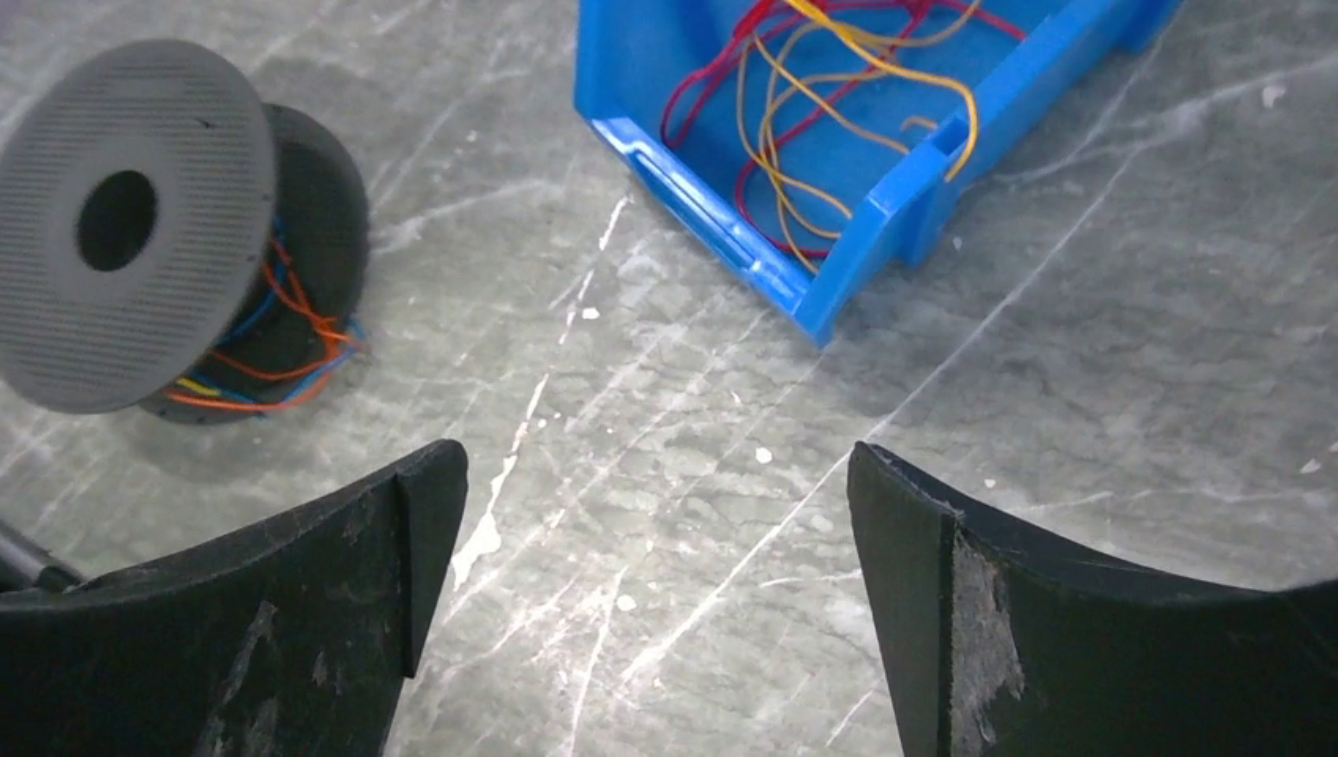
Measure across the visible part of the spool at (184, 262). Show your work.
Physical size ≈ 20.8 cm
Opposite edges: (184, 43), (184, 421)
Apparent size = 421 - 43 = 378 px
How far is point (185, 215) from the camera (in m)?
0.333
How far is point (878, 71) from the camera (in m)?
0.310
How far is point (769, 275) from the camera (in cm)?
27.2
